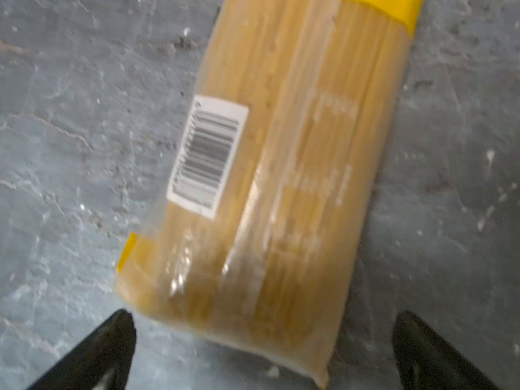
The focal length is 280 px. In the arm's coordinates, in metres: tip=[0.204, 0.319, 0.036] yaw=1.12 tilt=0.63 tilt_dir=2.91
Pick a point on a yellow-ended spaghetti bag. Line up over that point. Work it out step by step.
Yellow-ended spaghetti bag: at (236, 268)
Where the gripper would land: (264, 318)
Gap right in the picture ≈ -0.010 m
Gap up in the picture ≈ 0.015 m
Picture right, in the arm's axes = (cos(yaw), sin(yaw)) = (cos(1.12), sin(1.12)) = (0.436, 0.900)
Picture up, in the arm's axes = (-sin(yaw), cos(yaw)) = (-0.900, 0.436)
Move = gap right * picture right + gap up * picture up = -0.010 * (0.436, 0.900) + 0.015 * (-0.900, 0.436) = (-0.018, -0.002) m
New position = tip + move = (0.204, 0.319) + (-0.018, -0.002) = (0.186, 0.317) m
Length of the move = sqrt((-0.018)^2 + (-0.002)^2) = 0.018 m
Lined up before the move (within 0.02 m)? 0.018 < 0.02, so yes
